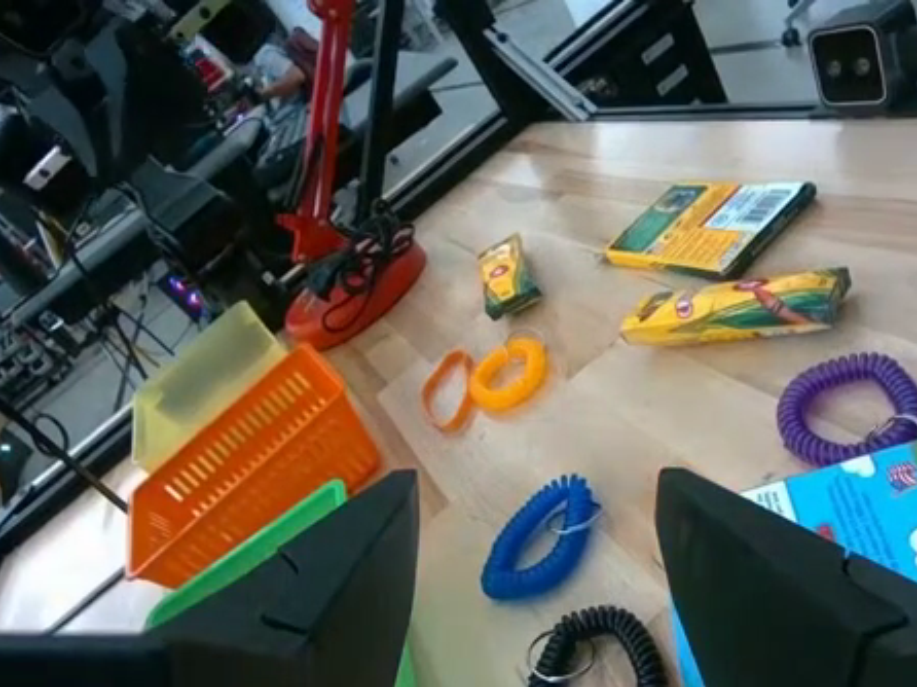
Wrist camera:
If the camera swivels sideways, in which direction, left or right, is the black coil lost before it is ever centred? left
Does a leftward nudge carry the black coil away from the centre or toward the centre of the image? toward the centre
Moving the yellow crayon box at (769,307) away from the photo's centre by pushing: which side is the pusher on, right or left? left
